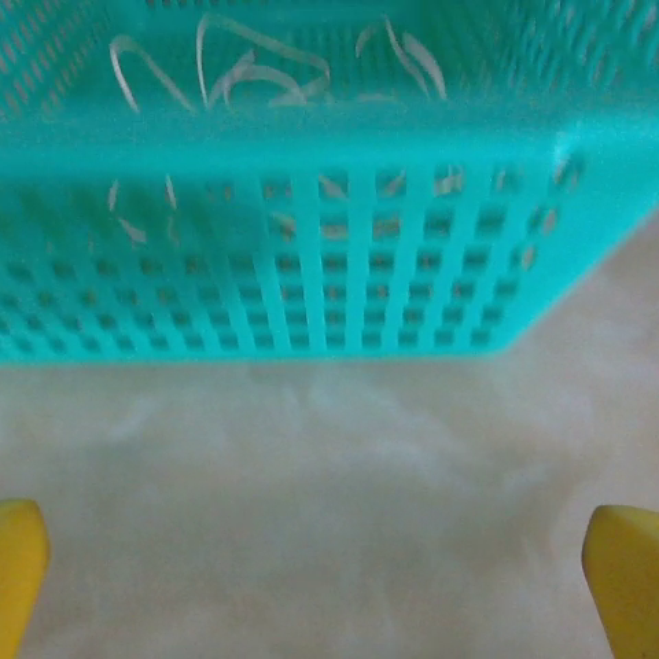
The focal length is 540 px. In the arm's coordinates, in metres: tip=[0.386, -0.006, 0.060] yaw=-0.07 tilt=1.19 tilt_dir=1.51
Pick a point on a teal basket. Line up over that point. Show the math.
Teal basket: at (36, 240)
Spot straight below the gripper: (317, 612)
Gap right in the picture ≈ -0.059 m
Gap up in the picture ≈ 0.054 m
Picture right, in the arm's axes = (cos(yaw), sin(yaw)) = (cos(-0.07), sin(-0.07)) = (0.998, -0.070)
Picture up, in the arm's axes = (-sin(yaw), cos(yaw)) = (0.070, 0.998)
Move = gap right · picture right + gap up · picture up = -0.059 · (0.998, -0.070) + 0.054 · (0.070, 0.998) = (-0.055, 0.058) m
Goal = tip + move = (0.386, -0.006) + (-0.055, 0.058) = (0.331, 0.052) m
Distance to move = √((-0.055)² + 0.058²) = 0.080 m
Already lined up (within 0.02 m)? 0.080 ≥ 0.02, so no
